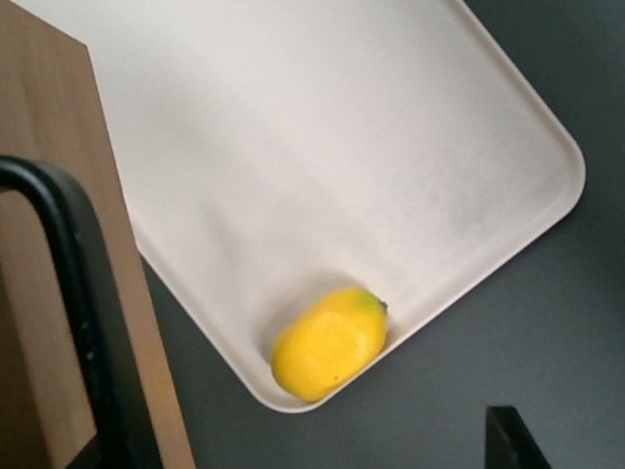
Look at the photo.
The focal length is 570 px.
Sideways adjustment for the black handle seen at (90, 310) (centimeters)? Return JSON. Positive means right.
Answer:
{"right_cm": -4.0}
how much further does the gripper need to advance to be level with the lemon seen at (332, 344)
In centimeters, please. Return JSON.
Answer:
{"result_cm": 18.4}
